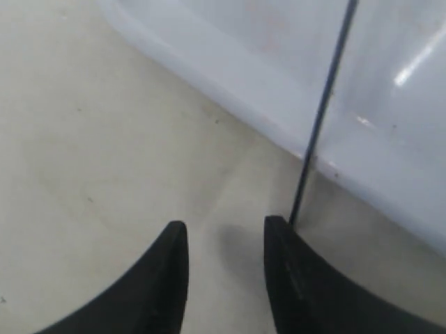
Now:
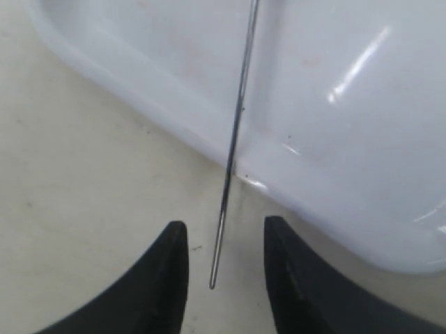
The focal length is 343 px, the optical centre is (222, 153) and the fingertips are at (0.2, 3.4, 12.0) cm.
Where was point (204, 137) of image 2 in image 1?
[282, 127]
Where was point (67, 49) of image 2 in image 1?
[130, 25]
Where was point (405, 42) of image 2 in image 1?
out of view
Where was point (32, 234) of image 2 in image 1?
[92, 232]
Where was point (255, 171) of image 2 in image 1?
[341, 168]
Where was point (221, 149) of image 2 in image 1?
[301, 141]
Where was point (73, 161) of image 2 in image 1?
[134, 153]
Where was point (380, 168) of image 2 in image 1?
out of view
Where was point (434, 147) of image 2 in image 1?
out of view
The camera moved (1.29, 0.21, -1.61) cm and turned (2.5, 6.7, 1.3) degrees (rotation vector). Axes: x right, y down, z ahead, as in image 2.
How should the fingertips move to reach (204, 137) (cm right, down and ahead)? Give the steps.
Match in image 1: (282, 127)
Lens distortion: small
With the camera's turn undone = (282, 127) rotated by (-2.5, -6.7, -1.3) degrees = (241, 141)
Shift in x = 241 − 204 = 37 px
Pixels from centre = 241 − 222 = 19 px
Depth = (focal length × move right − pixels from centre × move ahead) / shift = (343 × 1.29 − 19 × (-1.61)) / 37 = (442.47 − (-30.59)) / 37 = 473.06 / 37 = 12.8 cm
Right of the camera = (x − centre x) × depth / focal length = (204 − 222) × 12.8 / 343 = -0.7 cm
Down from the camera = (y − centre y) × depth / focal length = (137 − 153) × 12.8 / 343 = -0.6 cm
Offset = (right, down, depth) − fingertips = (-0.7, -0.6, 12.8) − (0.2, 3.4, 12.0) = (-0.9, -4.0, 0.8) cm
Between the fingers? no
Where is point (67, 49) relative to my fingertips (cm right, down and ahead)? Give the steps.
Match in image 1: (130, 25)
Lens distortion: small, but the parallax is too slight for a reliable depth
Depth by eye ≈ 12.3 cm
Right of the camera = (x − centre x) × depth / focal length = (67 − 222) × 12.3 / 343 = -5.6 cm
Down from the camera = (y − centre y) × depth / focal length = (49 − 153) × 12.3 / 343 = -3.7 cm
Offset = (right, down, depth) − fingertips = (-5.6, -3.7, 12.3) − (0.2, 3.4, 12.0) = (-5.8, -7.1, 0.3) cm
Between the fingers? no
